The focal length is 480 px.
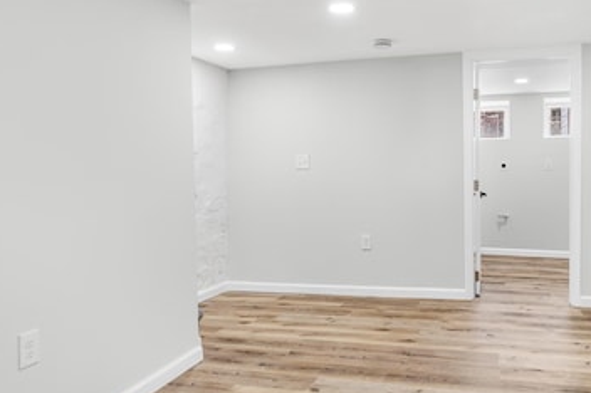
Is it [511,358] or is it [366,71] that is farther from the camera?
[366,71]

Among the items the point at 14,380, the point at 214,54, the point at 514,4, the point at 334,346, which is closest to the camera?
the point at 14,380

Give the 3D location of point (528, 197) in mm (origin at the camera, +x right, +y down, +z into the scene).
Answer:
(3221, 12, 6152)

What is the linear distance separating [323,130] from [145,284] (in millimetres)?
2370

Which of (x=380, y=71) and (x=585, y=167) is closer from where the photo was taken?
(x=585, y=167)

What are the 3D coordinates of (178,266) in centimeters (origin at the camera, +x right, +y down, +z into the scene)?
(-65, 40, 298)

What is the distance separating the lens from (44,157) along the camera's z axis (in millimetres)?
2169

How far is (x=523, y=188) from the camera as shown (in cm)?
619

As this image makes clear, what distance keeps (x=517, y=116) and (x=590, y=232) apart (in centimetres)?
296

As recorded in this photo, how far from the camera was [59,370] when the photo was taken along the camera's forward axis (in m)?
2.26

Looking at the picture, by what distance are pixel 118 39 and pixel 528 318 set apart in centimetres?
341

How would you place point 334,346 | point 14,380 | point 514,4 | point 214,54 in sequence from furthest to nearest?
point 214,54 > point 334,346 > point 514,4 > point 14,380

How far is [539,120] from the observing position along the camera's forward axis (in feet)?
19.9

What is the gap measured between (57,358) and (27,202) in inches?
26.6

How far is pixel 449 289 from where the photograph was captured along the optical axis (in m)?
4.20

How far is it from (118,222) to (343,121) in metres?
2.47

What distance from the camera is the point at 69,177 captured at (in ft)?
7.51

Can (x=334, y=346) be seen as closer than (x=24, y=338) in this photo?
No

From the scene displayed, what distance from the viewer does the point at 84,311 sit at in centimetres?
238

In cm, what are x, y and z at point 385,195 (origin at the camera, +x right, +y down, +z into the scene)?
(86, -1, 438)

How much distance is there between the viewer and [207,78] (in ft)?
15.0

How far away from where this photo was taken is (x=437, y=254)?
422 cm

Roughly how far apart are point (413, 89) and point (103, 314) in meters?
3.04
